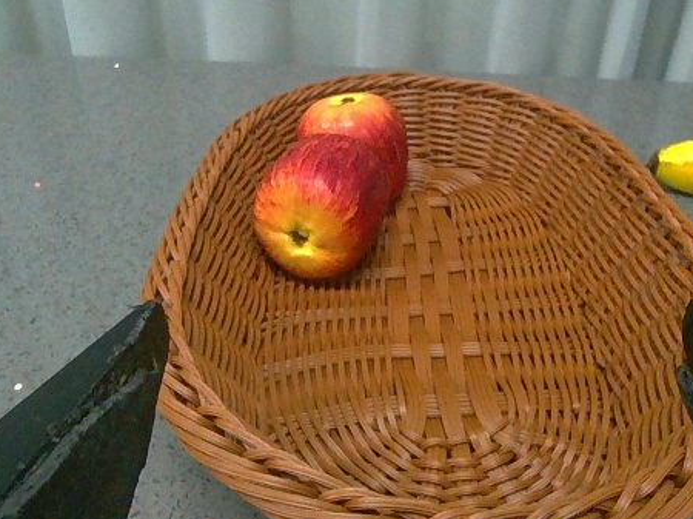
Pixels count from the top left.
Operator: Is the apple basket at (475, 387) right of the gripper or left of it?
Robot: Right
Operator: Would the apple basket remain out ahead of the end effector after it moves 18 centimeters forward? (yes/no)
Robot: No
